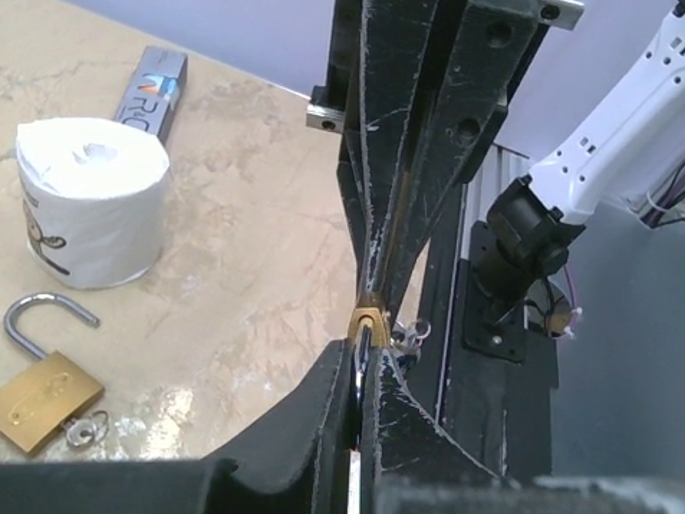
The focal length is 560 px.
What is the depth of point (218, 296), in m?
0.53
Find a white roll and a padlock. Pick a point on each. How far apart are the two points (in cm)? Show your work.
White roll: at (92, 173), depth: about 43.1 cm
Padlock: at (29, 409), depth: about 40.0 cm
Offset in the image plane: about 17.8 cm
Depth offset = 43.1 - 40.0 = 3.1 cm
Distance = sqrt(offset in the image plane^2 + depth offset^2) = sqrt(17.8^2 + 3.1^2) = 18.1 cm
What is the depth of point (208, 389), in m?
0.47
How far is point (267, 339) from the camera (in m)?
0.52
